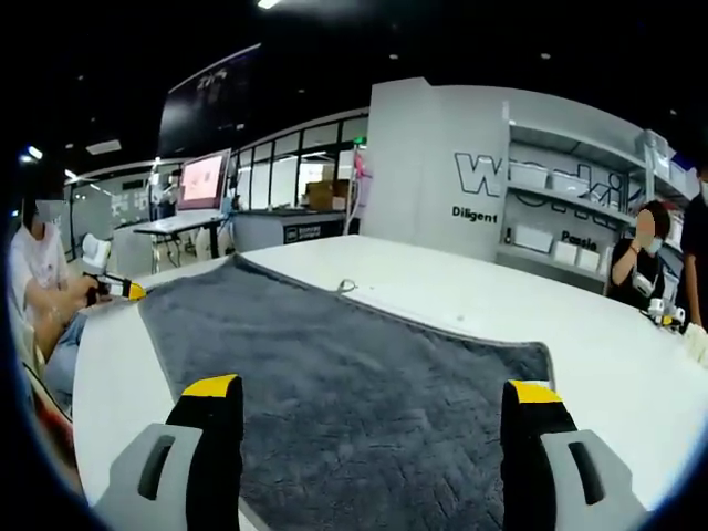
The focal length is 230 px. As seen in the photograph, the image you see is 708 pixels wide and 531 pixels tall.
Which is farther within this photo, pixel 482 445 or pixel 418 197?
pixel 418 197

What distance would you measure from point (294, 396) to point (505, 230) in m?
2.527

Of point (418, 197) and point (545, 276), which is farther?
point (418, 197)

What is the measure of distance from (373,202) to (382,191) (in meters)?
0.180

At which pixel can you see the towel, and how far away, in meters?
(343, 376), 0.245 meters

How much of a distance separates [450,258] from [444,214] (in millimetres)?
1842

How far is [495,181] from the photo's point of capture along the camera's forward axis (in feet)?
6.932

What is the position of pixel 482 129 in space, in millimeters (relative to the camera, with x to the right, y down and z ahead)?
(1290, -1645, 2006)

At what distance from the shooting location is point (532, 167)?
161.0cm

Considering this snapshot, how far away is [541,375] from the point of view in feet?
0.687

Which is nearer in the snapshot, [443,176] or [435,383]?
[435,383]

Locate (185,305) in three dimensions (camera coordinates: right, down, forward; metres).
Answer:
(-0.338, 0.053, 0.337)

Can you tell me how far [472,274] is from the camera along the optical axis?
26.95 inches

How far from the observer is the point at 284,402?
0.645 feet

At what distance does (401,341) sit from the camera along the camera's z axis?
315 mm

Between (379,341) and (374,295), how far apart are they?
17.4 cm

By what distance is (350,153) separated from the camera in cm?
357.8

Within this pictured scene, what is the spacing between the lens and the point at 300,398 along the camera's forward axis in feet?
0.671
